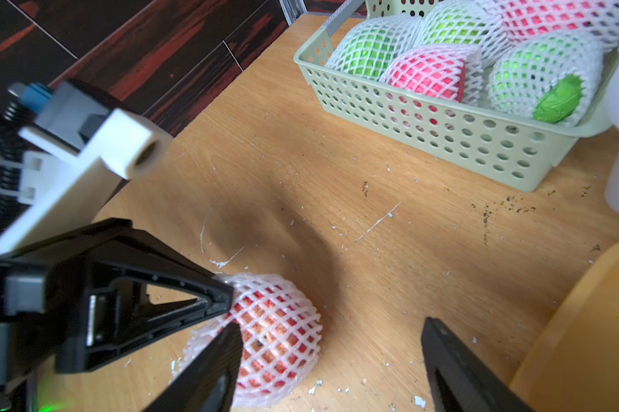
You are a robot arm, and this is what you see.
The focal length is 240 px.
Which way should you move, and how far in each direction, so you point directly at the red apple seen at x=277, y=340? Report lengths in centimetres. Reply in plain English.
Jog 3.4 cm left and 5.9 cm down.
What's the forward offset of the red apple seen at x=277, y=340 from the fingertips along the tool axis? Report lengths in centimetres. Reply in plain English.
Something like 3.7 cm.
